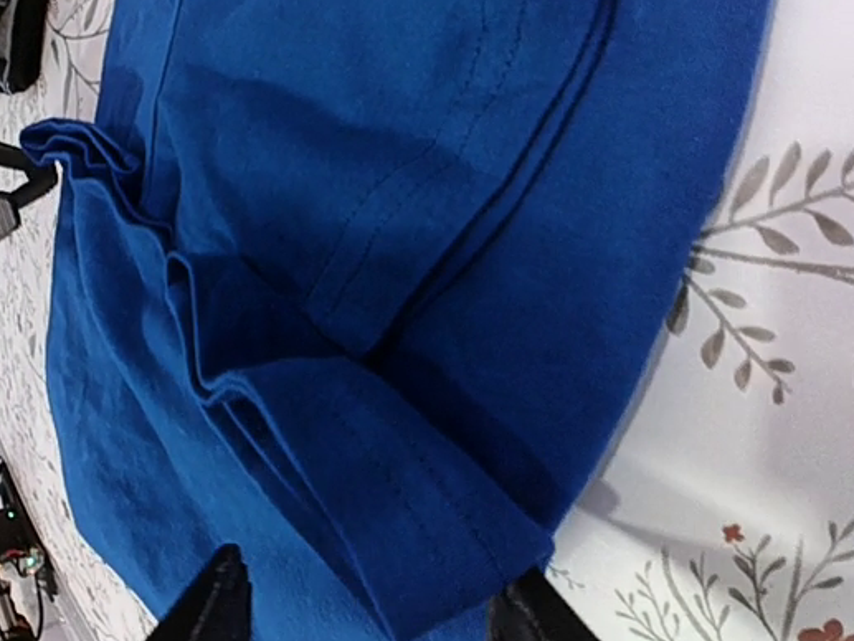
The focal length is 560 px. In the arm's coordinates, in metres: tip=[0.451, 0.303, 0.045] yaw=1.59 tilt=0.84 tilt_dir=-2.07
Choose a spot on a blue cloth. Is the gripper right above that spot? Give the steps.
Blue cloth: at (392, 184)
Where the gripper would land: (475, 502)
Error right in the picture ≈ -0.009 m
Error up in the picture ≈ 0.070 m
Picture right, in the arm's axes = (cos(yaw), sin(yaw)) = (cos(1.59), sin(1.59)) = (-0.019, 1.000)
Picture up, in the arm's axes = (-sin(yaw), cos(yaw)) = (-1.000, -0.019)
Move = error right * picture right + error up * picture up = -0.009 * (-0.019, 1.000) + 0.070 * (-1.000, -0.019) = (-0.070, -0.010) m
Target = tip + move = (0.451, 0.303) + (-0.070, -0.010) = (0.381, 0.293) m
Distance to move = sqrt((-0.070)^2 + (-0.010)^2) = 0.071 m
Lined up (within 0.02 m)? 0.071 >= 0.02, so no
